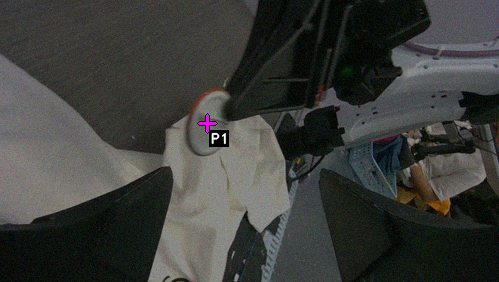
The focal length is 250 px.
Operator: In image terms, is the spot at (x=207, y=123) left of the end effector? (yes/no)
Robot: Yes
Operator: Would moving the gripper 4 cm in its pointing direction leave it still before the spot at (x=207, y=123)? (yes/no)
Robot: No
